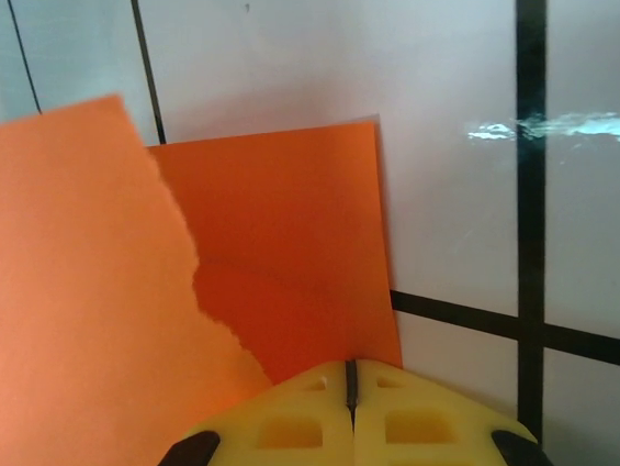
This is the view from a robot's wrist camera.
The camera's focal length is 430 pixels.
the orange paper located at (282, 207) less than 7 cm from the end effector fingertips
[1] Yes
[2] No
[1] Yes
